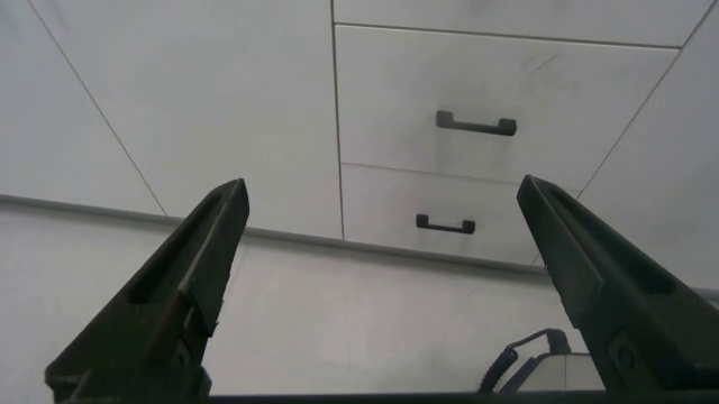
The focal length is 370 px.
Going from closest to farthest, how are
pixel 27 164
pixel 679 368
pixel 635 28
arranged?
pixel 679 368 → pixel 635 28 → pixel 27 164

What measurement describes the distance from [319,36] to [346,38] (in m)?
0.034

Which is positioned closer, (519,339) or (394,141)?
(394,141)

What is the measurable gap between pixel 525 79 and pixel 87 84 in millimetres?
625

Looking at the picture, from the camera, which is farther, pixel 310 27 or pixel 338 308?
pixel 338 308

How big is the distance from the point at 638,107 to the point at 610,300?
1.637ft

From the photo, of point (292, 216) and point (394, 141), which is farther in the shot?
point (292, 216)

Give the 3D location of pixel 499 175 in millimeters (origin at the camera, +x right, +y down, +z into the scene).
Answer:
(225, -51, 570)

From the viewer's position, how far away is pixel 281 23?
0.438 meters

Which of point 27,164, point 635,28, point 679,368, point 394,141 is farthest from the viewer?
point 27,164

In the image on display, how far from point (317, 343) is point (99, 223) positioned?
63.1 centimetres

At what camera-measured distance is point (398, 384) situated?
2.259 ft

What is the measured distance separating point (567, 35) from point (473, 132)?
0.528 feet

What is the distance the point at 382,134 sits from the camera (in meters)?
0.543

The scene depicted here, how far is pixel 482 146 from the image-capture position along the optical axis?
1.750 feet

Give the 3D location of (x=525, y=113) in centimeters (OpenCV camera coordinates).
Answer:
(22.6, -12.6, 48.3)

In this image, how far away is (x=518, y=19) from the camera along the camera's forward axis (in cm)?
39.8

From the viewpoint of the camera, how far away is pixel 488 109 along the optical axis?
48.7 cm

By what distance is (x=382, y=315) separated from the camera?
0.771 meters

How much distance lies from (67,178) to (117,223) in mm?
194

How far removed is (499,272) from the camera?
33.44 inches

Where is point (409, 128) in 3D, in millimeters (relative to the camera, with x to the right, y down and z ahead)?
(77, -115, 529)

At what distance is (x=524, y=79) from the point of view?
447 millimetres
